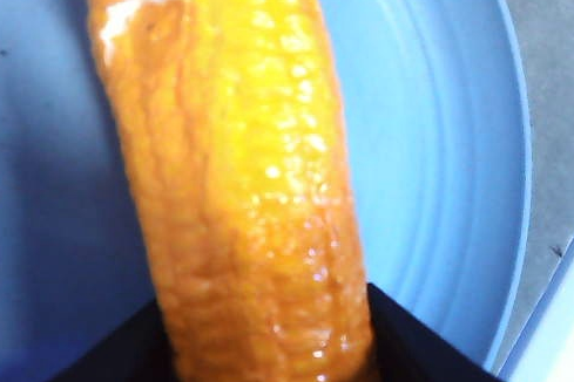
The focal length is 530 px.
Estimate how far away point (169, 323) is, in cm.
10.1
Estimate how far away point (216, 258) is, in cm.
9.8
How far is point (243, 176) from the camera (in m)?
0.097
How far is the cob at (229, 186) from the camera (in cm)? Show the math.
True size ≈ 4.2 cm
Edge pixels: (137, 207), (347, 161)
Size in pixels = √((347 − 137)² + (207 − 161)²) = 215 px
Depth = focal length × true size / size in pixels = 530 × 4.2 / 215 = 10.4 cm
